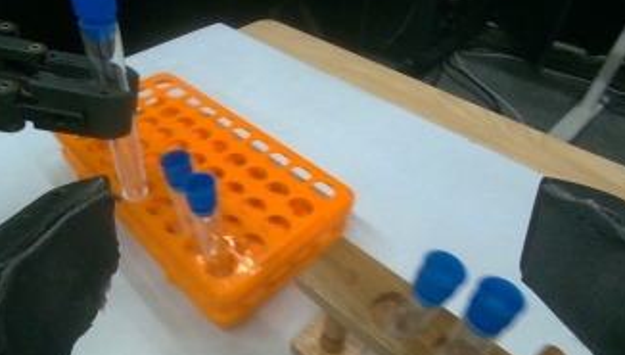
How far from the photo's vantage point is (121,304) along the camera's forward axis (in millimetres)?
272

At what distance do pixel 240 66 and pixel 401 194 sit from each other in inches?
10.70

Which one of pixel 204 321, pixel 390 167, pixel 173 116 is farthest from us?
pixel 390 167

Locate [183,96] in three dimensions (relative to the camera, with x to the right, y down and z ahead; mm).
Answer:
(-120, -74, 374)

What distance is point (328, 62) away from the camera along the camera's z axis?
1.870 feet

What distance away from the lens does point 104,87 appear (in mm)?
168

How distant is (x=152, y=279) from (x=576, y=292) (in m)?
0.27

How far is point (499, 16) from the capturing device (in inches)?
74.80

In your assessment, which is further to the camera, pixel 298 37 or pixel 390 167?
pixel 298 37

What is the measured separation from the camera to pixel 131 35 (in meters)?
1.17

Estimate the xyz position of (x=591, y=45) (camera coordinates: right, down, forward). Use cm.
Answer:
(121.0, -57.9, 191.0)

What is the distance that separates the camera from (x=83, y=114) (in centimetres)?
16.6

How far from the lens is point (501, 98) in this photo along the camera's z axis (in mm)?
1671

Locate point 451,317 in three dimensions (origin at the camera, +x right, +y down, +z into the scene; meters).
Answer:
(0.060, 0.061, 0.188)

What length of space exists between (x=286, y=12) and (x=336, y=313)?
5.100 feet

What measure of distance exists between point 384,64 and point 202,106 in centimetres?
141.1

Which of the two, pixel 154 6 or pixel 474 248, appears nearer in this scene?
pixel 474 248

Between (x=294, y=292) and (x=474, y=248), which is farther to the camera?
(x=474, y=248)

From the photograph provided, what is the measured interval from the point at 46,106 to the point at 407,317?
0.17 metres

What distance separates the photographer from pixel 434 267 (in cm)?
15.8

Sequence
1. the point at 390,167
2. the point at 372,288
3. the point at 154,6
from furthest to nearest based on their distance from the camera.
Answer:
1. the point at 154,6
2. the point at 390,167
3. the point at 372,288

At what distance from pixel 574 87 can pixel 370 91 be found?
158.8cm

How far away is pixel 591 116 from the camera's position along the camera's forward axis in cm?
154.0
